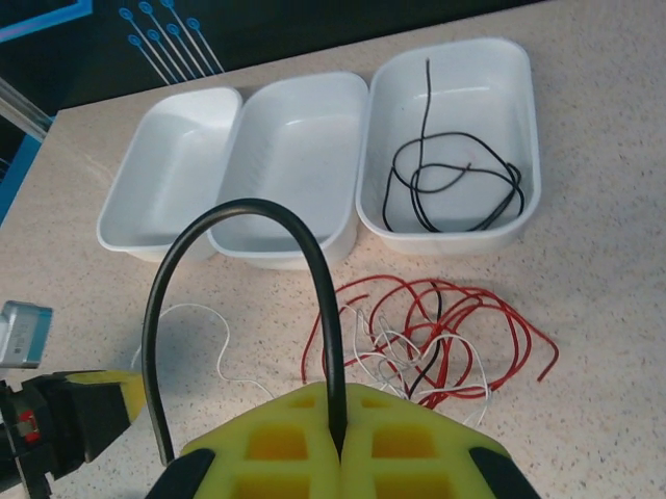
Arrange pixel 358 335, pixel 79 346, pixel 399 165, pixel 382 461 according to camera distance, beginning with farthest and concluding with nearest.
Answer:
pixel 79 346, pixel 399 165, pixel 358 335, pixel 382 461

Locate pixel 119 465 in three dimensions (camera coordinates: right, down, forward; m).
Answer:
(-0.224, 0.220, 0.420)

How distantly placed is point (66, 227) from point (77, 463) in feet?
1.443

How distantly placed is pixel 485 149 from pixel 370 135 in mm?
128

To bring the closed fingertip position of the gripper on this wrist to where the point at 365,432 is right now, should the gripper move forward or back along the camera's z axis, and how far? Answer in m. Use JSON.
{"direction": "back", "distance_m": 0.024}

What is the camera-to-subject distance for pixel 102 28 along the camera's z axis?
62.1cm

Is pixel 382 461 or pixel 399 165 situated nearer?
pixel 382 461

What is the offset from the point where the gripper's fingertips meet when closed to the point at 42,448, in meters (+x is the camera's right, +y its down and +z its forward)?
(-0.188, 0.090, 0.165)

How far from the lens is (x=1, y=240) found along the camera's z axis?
2.145 feet

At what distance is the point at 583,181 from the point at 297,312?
12.53 inches

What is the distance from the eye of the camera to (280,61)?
63.4cm

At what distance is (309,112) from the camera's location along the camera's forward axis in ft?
1.765

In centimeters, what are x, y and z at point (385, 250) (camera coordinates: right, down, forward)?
(5.4, -0.4, 43.5)

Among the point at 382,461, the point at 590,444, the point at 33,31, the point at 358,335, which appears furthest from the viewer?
the point at 33,31

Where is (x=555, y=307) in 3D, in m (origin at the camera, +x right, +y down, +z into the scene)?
(0.195, 0.047, 0.358)

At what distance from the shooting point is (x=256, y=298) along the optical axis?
457 mm

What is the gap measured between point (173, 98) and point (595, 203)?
0.538m

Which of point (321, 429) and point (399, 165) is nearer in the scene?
point (321, 429)

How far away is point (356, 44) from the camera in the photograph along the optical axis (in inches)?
23.49

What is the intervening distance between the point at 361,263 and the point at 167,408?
0.849 feet

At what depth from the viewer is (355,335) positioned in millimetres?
403

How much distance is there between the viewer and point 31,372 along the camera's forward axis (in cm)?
51.0

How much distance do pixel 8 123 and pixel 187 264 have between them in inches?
22.35

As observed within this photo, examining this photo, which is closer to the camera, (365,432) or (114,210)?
(365,432)

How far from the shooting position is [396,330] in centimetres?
39.3

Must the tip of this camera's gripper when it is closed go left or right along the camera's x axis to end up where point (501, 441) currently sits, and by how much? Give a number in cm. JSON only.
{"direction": "right", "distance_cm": 13.3}

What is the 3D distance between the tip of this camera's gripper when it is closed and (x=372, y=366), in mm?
303
